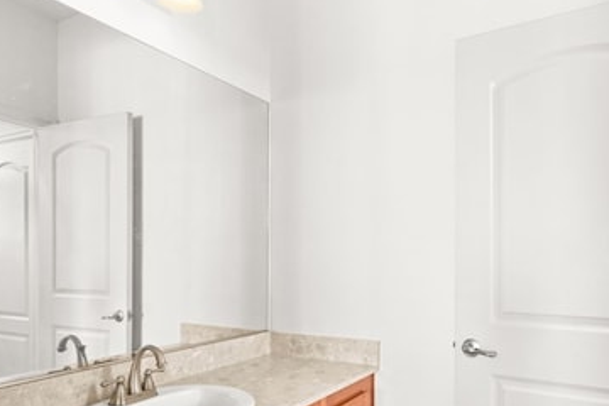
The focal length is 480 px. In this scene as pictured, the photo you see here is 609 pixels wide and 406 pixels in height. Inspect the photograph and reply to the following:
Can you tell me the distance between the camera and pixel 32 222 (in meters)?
1.40

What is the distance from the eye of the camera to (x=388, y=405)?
75.0 inches

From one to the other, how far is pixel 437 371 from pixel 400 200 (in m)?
0.70

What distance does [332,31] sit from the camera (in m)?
2.24

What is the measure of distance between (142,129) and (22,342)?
80 centimetres

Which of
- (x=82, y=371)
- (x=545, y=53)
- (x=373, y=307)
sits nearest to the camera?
(x=82, y=371)

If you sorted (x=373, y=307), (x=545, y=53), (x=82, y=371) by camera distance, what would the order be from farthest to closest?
(x=373, y=307) → (x=545, y=53) → (x=82, y=371)

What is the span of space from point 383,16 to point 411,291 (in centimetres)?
116

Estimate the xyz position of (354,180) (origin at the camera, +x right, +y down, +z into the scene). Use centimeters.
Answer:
(22, -9, 210)

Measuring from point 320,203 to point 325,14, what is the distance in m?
0.84

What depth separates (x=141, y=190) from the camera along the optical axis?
175cm

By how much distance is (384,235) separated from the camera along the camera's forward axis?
78.8 inches

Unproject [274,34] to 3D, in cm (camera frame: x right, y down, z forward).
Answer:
(-13, -78, 241)

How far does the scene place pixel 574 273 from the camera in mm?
1555

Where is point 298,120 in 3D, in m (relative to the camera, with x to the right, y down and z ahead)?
(-0.02, -0.37, 2.29)

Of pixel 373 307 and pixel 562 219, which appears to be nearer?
pixel 562 219

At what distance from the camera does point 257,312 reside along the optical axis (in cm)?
220

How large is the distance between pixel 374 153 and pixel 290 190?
1.46 feet

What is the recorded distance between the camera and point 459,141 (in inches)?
72.2

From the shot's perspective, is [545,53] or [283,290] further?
[283,290]

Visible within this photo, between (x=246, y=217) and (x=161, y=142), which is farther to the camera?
(x=246, y=217)

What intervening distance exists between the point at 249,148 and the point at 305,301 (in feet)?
2.44

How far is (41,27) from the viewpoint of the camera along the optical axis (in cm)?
147
